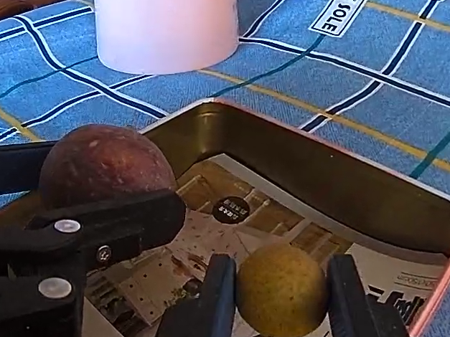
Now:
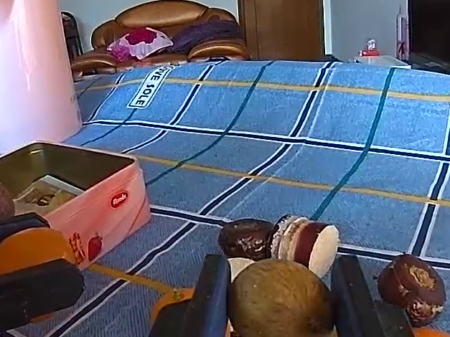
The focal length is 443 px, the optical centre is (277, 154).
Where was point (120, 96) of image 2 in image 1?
[295, 9]
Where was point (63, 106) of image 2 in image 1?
[219, 6]
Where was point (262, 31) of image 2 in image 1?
out of view
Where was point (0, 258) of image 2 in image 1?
moved
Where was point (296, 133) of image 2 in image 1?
out of view
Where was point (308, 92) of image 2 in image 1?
out of view
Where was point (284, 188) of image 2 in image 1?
out of view
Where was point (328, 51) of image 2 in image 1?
out of view
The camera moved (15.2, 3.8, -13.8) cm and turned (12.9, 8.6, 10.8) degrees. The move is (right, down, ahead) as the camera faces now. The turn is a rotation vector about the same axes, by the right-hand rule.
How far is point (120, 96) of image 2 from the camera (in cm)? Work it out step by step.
In image 1: (295, 9)
Lens distortion: too large to triangulate
Depth ~ 59.0 cm
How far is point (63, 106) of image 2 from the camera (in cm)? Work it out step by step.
In image 1: (219, 6)
Lens distortion: too large to triangulate
Depth ~ 51.8 cm
